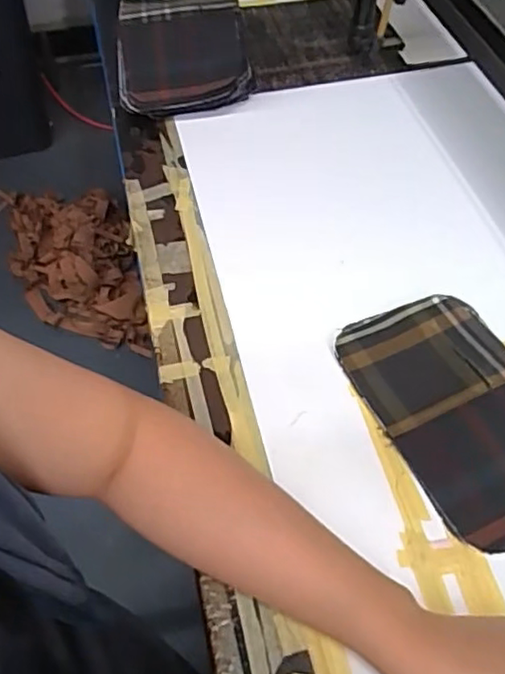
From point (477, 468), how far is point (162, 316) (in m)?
0.281

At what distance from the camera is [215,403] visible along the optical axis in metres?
0.535

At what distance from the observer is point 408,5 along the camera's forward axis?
77.3 centimetres

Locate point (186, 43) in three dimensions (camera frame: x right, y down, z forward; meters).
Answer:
(-0.072, -0.325, 0.670)

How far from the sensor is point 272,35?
79.9cm

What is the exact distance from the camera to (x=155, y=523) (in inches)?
16.90

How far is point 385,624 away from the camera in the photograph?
1.343 feet

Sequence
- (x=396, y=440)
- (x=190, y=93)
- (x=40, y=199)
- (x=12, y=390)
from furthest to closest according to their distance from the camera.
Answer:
(x=40, y=199) > (x=190, y=93) > (x=396, y=440) > (x=12, y=390)

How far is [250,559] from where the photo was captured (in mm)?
424

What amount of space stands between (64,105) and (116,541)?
1.169 metres

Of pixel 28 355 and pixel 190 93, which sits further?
pixel 190 93

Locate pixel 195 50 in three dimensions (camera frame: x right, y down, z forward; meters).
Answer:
(-0.063, -0.317, 0.672)

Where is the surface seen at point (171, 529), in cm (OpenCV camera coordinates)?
(-5.5, 12.5, 42.9)

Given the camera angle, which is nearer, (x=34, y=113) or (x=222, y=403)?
(x=222, y=403)

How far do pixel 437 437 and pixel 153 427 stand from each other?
224 millimetres

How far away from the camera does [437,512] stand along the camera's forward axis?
491 mm

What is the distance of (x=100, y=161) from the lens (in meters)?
1.607

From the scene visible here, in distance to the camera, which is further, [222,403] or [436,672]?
[222,403]

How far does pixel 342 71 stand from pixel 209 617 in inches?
24.91

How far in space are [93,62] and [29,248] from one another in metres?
0.630

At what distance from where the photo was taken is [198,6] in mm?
691

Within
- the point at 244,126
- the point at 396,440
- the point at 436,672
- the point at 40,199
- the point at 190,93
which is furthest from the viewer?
the point at 40,199

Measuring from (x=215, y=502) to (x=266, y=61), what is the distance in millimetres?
566
